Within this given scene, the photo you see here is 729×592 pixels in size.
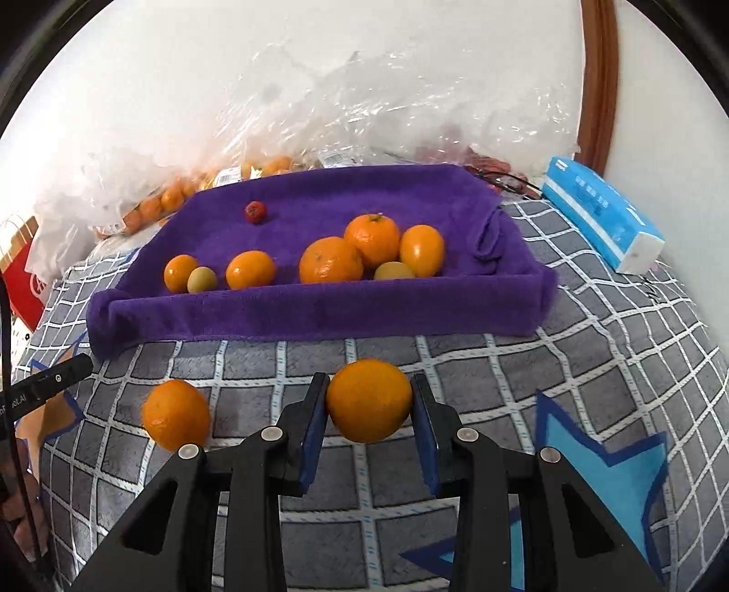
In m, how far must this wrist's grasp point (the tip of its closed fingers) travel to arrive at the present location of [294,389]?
0.046

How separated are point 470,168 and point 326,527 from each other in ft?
1.266

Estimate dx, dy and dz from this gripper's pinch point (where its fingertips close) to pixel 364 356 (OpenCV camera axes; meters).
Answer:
(-0.004, -0.010, 0.031)

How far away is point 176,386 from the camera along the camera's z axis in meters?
0.116

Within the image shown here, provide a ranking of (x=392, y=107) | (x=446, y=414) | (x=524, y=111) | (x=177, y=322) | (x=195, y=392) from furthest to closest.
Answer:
(x=524, y=111), (x=392, y=107), (x=177, y=322), (x=195, y=392), (x=446, y=414)

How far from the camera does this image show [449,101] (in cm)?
23.9

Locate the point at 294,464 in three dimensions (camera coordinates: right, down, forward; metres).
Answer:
(-0.021, 0.043, 0.068)

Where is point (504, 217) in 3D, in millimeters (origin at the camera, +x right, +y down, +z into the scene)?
(108, -74, 198)

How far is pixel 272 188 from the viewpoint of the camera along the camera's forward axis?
28.9cm

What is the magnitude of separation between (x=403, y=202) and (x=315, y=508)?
0.282 metres

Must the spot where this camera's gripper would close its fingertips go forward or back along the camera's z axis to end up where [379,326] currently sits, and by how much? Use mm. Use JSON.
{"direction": "forward", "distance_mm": 34}

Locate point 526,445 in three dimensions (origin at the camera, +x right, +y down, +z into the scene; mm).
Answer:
(79, 69, 114)

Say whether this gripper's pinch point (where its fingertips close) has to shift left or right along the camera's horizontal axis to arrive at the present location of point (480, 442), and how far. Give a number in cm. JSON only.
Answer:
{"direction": "right", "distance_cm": 3.2}

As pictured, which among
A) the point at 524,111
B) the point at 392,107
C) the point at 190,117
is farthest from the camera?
the point at 190,117

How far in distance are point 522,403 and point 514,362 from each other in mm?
27

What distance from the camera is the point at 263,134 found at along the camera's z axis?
0.320 m

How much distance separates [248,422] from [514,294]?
0.165 meters

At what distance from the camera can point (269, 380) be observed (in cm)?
15.0

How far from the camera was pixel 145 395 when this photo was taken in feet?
0.446

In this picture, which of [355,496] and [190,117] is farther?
[190,117]

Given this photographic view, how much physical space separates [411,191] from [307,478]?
0.296 metres

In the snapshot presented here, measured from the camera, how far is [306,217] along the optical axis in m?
0.270

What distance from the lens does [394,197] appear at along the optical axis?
11.45 inches

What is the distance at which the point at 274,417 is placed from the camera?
0.437 ft

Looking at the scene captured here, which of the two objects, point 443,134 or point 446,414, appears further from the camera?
point 443,134

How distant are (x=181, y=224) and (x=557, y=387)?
366 mm

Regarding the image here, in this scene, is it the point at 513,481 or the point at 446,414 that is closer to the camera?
the point at 513,481
